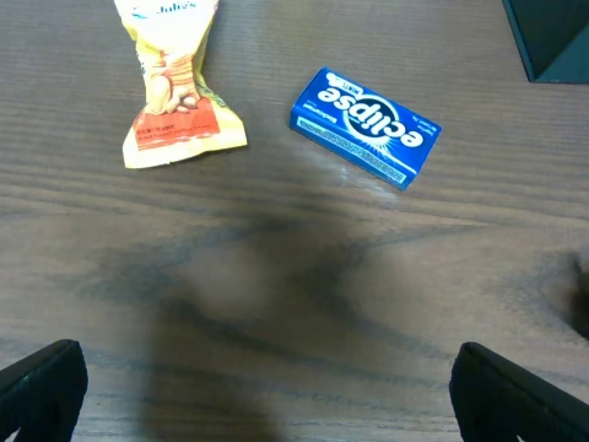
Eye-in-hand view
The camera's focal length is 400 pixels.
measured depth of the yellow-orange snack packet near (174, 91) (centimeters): 20.6
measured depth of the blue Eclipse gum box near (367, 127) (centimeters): 21.8
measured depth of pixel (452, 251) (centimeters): 22.0
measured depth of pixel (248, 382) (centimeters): 18.3
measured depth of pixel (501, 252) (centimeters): 22.3
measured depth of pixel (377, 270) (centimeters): 21.1
